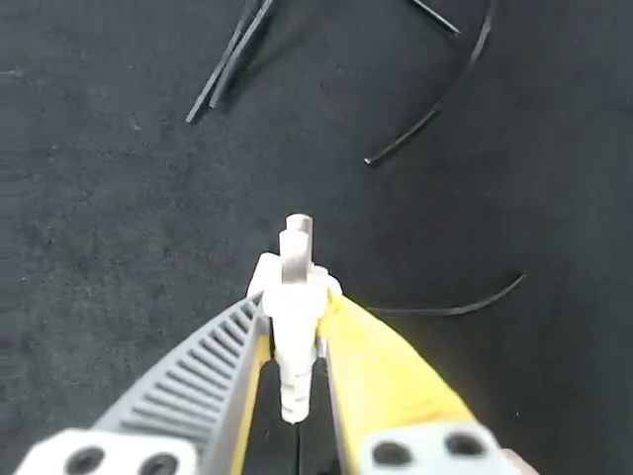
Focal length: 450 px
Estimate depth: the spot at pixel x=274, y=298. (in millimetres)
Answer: 119 mm
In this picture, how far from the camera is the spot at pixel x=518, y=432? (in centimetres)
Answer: 31.5 cm
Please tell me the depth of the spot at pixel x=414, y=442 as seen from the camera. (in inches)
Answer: 2.9 in
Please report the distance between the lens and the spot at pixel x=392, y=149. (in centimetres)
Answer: 27.3 cm
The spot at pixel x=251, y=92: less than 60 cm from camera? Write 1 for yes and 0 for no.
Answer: 1
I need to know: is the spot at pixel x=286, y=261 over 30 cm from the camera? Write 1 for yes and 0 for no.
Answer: 0
